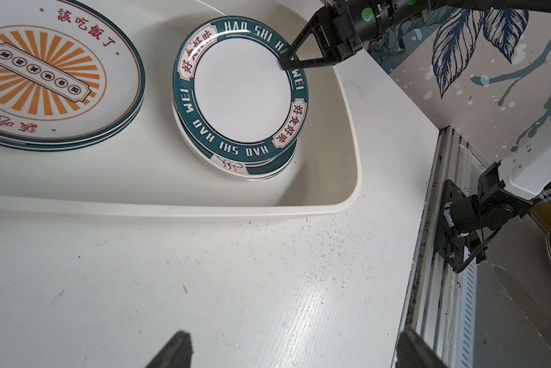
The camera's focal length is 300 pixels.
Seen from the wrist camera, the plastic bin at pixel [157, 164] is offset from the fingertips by 156 mm to the left.
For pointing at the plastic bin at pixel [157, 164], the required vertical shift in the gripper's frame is down.
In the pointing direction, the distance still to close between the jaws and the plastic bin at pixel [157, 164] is 254 mm.
